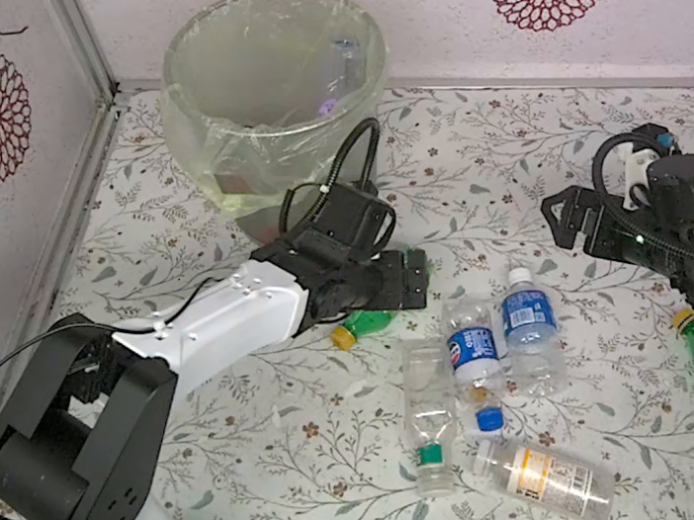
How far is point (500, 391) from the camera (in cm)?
89.7
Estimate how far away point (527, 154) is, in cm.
114.2
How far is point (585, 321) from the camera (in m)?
0.96
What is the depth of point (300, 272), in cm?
65.1
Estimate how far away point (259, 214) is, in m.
0.90
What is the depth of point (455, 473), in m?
0.84
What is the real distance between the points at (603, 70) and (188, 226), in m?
0.73
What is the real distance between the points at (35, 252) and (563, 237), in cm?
79.1
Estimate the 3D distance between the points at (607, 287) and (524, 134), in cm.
28.5
